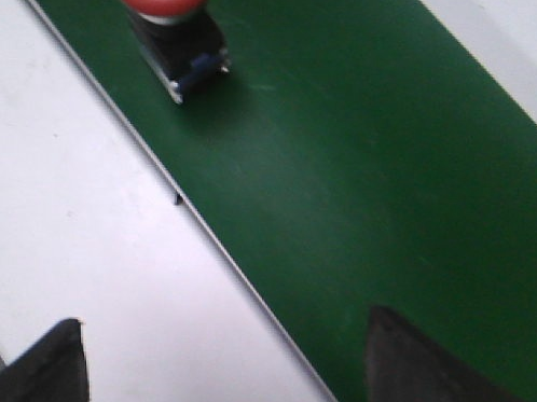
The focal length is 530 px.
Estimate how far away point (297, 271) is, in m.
0.23
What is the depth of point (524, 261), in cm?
23.3
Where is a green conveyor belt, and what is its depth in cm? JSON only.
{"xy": [361, 167], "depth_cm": 24.2}
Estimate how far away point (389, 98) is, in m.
0.25
